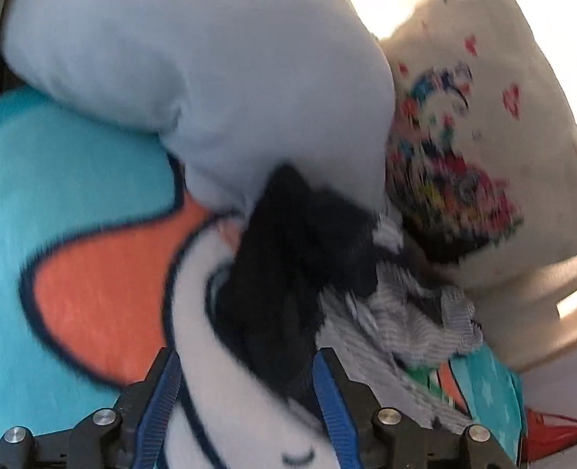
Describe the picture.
A gripper hovers over a crumpled pile of dark and striped cloth lying on a colourful teal, orange and white patterned cover, with pillows behind it.
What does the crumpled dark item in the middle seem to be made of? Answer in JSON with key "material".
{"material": "fabric"}
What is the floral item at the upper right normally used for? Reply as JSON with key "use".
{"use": "resting or leaning on, and decoration"}
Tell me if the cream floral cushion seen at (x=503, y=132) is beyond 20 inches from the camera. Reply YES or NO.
NO
